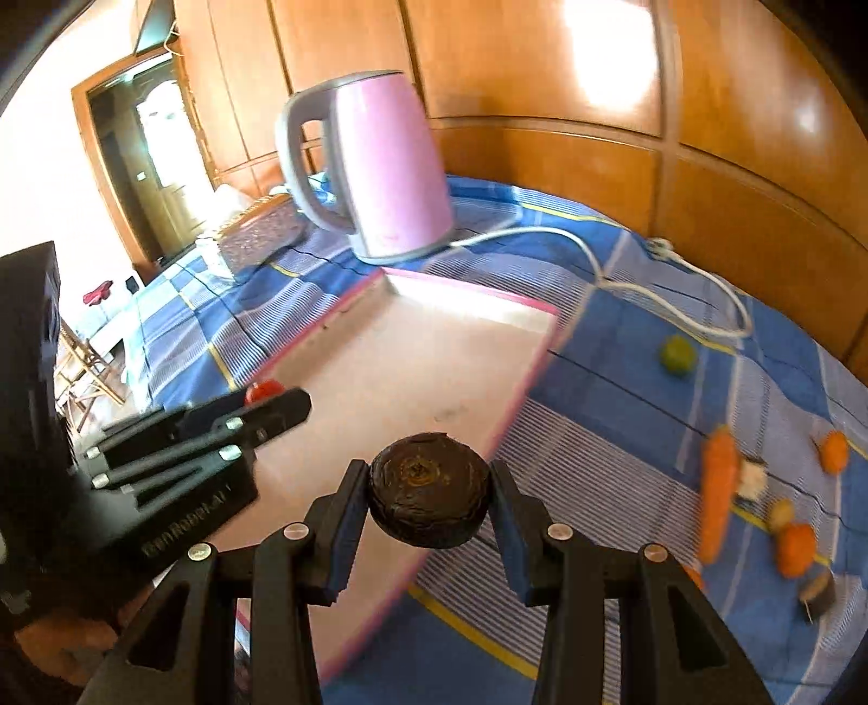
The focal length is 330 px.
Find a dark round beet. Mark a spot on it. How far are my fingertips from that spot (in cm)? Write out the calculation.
Where the fingertips would meet: at (429, 470), depth: about 12.9 cm
Dark round beet: at (429, 493), depth: about 9.9 cm
Forward = object depth - fingertip depth = 9.9 - 12.9 = -3.0 cm
Right of the fingertips: about 0.0 cm
Down from the fingertips: about -0.1 cm
Straight-line distance = sqrt(forward^2 + right^2 + down^2) = sqrt((-3.0)^2 + 0.0^2 + (-0.1)^2) = 3.0 cm
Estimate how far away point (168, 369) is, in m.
0.34
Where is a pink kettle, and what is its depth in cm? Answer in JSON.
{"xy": [384, 165], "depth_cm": 30.7}
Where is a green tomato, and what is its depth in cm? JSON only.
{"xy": [676, 353], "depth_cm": 21.8}
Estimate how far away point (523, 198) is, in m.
0.42
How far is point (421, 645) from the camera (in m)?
0.13
